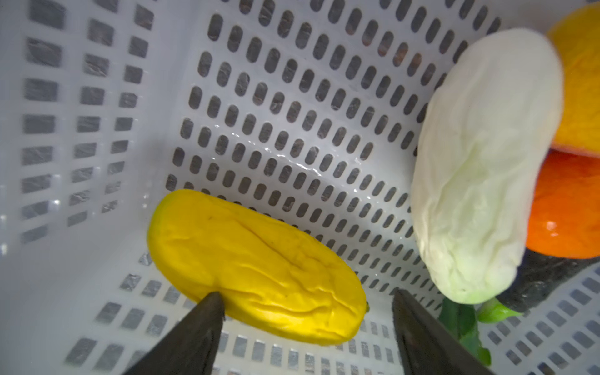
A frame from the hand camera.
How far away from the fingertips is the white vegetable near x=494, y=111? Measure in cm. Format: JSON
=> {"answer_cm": 10.5}
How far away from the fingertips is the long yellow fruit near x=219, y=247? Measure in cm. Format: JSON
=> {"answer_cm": 4.4}
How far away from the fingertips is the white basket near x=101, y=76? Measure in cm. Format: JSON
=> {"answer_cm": 11.9}
